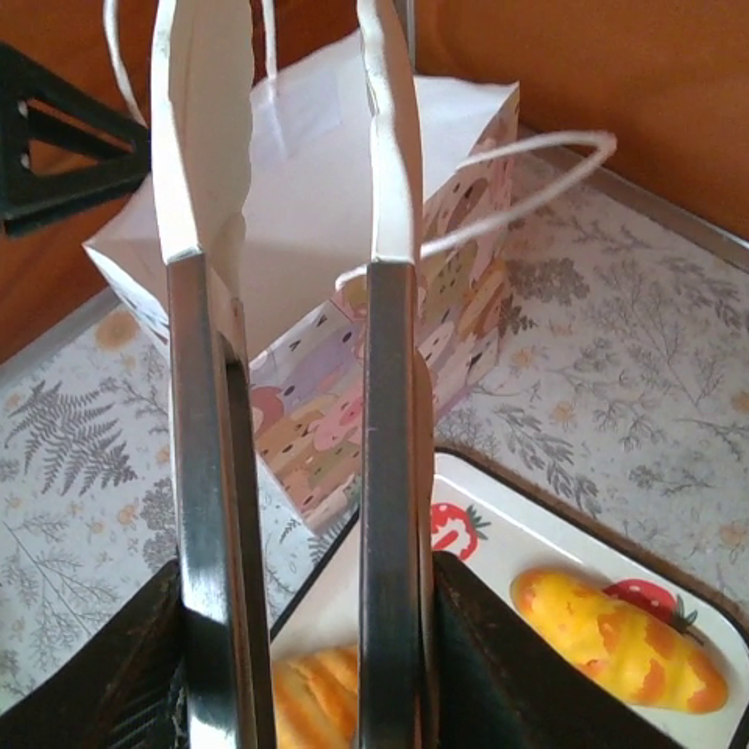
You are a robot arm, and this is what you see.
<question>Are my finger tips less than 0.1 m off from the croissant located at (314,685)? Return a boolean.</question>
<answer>false</answer>
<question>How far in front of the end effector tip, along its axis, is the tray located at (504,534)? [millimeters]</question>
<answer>271 mm</answer>
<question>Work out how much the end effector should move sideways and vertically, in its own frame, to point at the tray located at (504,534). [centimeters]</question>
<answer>right 14.8 cm and down 22.7 cm</answer>
